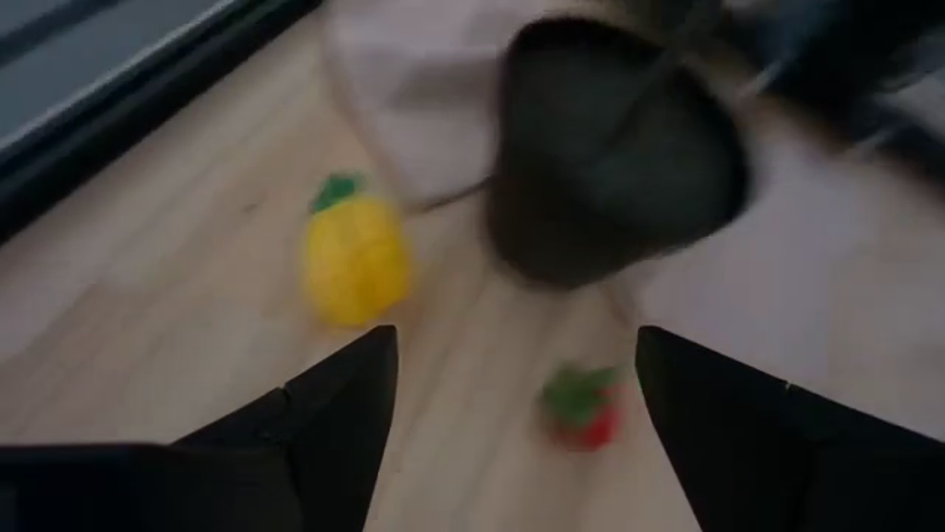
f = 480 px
If y increases upward from the bottom of the image, is the y of the yellow fruit at 355,259 minus the y of the strawberry at 581,411 positive or negative?
Answer:
positive
Turn this photo 90° to the right: does the strawberry at 581,411 end up below or above the yellow fruit at 355,259?
Answer:
below
Sweeping the gripper from the image's left edge toward its right edge, which object does it meet first, the strawberry at 581,411 or the yellow fruit at 355,259?
Answer:
the yellow fruit
Would cropping away the left half of the photo leave the part of the plant pot at 620,163 in it?
Answer:
yes
